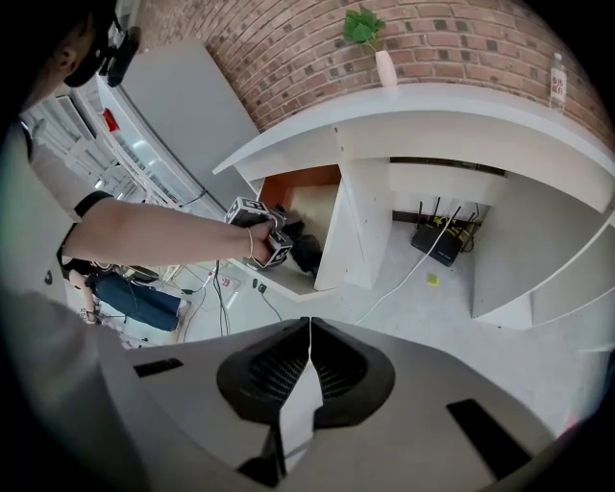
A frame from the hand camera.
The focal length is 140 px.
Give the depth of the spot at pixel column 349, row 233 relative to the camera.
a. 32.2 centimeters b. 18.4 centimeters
a.
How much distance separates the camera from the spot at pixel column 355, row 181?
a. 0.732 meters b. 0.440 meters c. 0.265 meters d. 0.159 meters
c.
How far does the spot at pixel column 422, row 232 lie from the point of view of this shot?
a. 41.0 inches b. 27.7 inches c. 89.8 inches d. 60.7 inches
b.
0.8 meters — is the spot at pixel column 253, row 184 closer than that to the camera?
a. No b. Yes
b.
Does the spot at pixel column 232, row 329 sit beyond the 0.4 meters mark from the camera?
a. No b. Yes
b.
